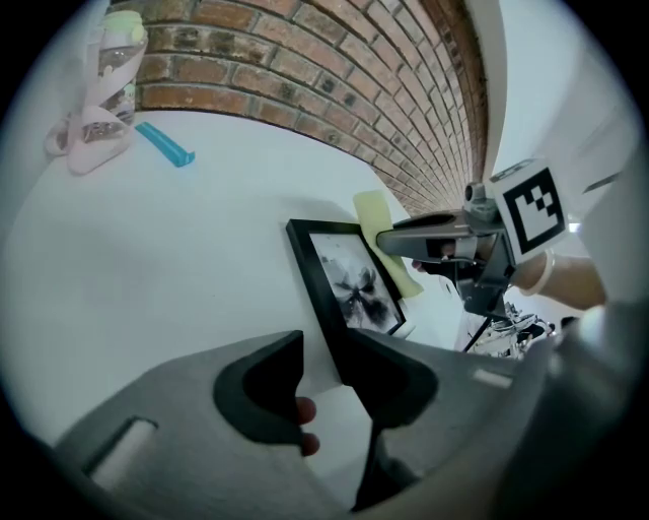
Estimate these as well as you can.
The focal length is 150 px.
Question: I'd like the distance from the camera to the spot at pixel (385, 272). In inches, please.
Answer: 7 in.

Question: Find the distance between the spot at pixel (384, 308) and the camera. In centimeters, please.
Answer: 15 cm.

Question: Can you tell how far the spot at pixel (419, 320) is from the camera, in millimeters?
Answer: 195 mm.

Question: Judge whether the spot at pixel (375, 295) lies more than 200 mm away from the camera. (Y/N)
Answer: N.

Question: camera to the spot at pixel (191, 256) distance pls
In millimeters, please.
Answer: 91 mm.

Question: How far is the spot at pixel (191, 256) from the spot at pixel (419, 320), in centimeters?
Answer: 27 cm.

